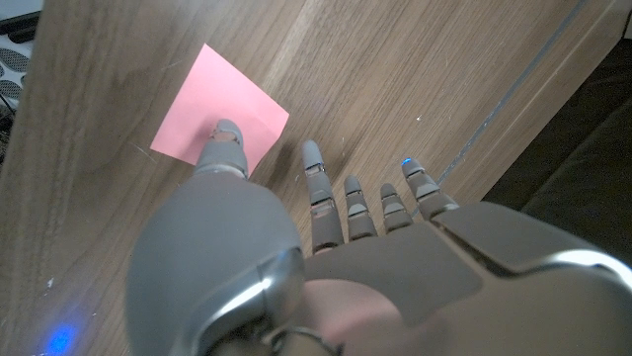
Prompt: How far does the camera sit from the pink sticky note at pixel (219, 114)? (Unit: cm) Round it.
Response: Close to 17 cm.

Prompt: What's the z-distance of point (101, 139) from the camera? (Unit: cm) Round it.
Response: The camera is 14 cm from point (101, 139).

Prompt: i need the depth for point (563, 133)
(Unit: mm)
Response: It's about 479 mm away.

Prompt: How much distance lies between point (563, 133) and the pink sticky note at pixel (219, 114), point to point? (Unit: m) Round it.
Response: ~0.70 m

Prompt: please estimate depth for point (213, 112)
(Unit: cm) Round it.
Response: It's 17 cm away.

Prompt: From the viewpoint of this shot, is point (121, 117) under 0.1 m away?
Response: No.

